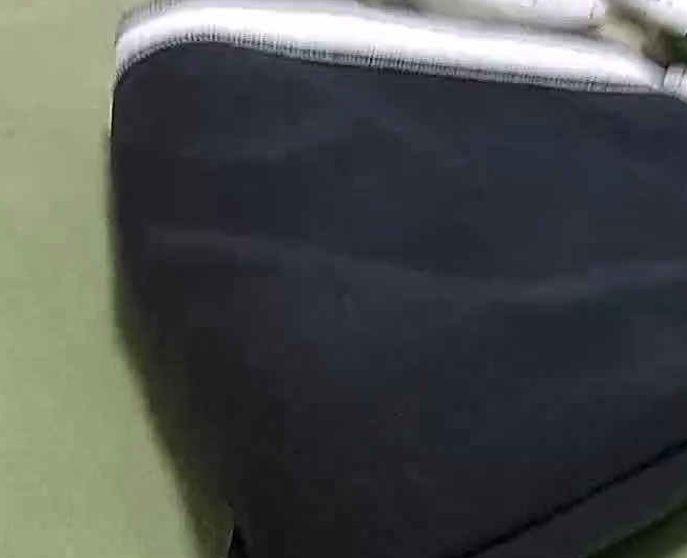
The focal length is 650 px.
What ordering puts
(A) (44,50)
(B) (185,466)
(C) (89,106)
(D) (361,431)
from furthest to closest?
(A) (44,50) → (C) (89,106) → (B) (185,466) → (D) (361,431)

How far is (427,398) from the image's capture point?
0.410ft

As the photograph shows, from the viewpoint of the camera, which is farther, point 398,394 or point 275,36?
point 275,36

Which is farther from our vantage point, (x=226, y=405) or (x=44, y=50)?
(x=44, y=50)

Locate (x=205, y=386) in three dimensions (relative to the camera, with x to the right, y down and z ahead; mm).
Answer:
(-28, 22, 130)

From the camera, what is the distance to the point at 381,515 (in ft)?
0.325

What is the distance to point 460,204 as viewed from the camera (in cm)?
19.7

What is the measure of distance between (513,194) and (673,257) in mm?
62

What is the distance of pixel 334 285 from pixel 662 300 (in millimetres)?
100

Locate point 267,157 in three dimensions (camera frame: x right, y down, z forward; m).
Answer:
(-0.023, -0.037, 0.192)

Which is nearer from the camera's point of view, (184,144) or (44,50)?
(184,144)

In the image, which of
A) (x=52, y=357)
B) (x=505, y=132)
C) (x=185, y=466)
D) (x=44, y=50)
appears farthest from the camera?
(x=44, y=50)

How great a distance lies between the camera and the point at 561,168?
0.233m

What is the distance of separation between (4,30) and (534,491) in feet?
1.669

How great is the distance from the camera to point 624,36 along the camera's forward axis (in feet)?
2.443

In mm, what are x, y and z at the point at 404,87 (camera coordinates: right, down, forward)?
(24, -76, 249)

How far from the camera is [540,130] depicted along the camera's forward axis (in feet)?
0.829

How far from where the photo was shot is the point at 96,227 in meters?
0.237

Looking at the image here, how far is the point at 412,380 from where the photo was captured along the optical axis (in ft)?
0.421

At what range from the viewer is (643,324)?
163 millimetres

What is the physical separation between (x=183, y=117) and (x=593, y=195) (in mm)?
146

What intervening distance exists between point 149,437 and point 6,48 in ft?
1.215

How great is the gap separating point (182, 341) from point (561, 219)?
13.1 cm
